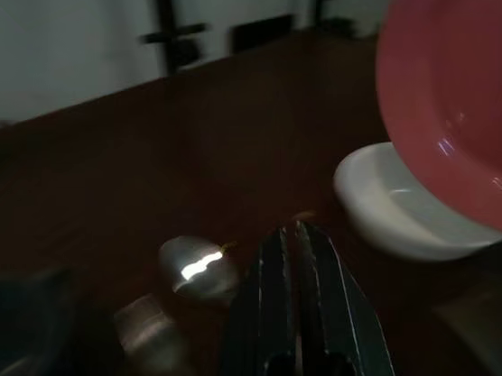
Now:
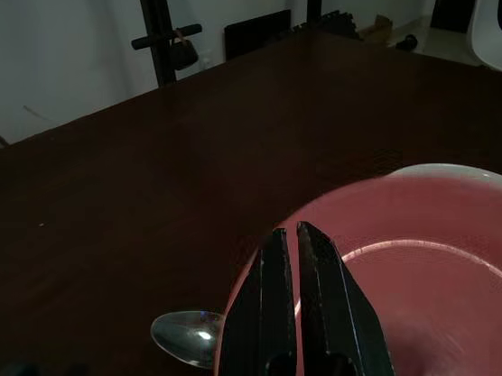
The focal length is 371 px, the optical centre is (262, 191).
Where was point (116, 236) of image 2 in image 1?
[140, 190]
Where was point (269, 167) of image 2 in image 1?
[279, 139]
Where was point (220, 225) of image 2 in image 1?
[236, 184]
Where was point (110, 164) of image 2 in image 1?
[131, 133]
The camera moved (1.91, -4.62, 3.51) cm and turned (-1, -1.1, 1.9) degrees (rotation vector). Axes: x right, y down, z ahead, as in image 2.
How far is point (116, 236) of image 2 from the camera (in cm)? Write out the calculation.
In image 1: (140, 190)
Lens distortion: small
With the camera's turn undone = (140, 190) rotated by (1, 1.1, -1.9) degrees = (148, 187)
Disparity in y = 187 - 236 = -49 px
Pixels from centre = 187 - 191 = -4 px
Depth = (focal length * move down - pixels from centre * move ahead) / disparity = (371 * (-4.62) - (-4) * 3.51) / (-49) = (-1714.02 - (-14.04)) / (-49) = -1699.98 / (-49) = 34.7 cm
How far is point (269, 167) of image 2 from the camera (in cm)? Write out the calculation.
In image 1: (279, 139)
Lens distortion: small
With the camera's turn undone = (279, 139) rotated by (1, 1.1, -1.9) degrees = (284, 132)
Disparity in y = 132 - 167 = -35 px
Pixels from centre = 132 - 191 = -59 px
Depth = (focal length * move down - pixels from centre * move ahead) / disparity = (371 * (-4.62) - (-59) * 3.51) / (-35) = (-1714.02 - (-207.09)) / (-35) = -1506.93 / (-35) = 43.1 cm
